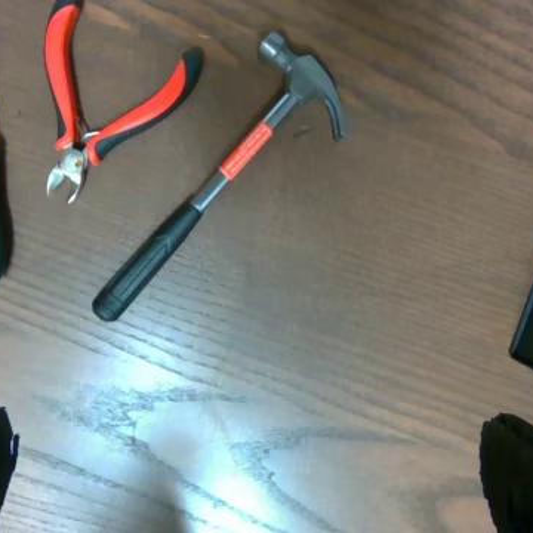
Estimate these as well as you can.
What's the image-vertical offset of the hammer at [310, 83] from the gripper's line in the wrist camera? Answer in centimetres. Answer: 4.7 centimeters up
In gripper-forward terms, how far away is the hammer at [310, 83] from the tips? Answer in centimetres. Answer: 20.5 centimeters
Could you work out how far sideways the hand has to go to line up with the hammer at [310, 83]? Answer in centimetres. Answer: 3.3 centimeters to the right
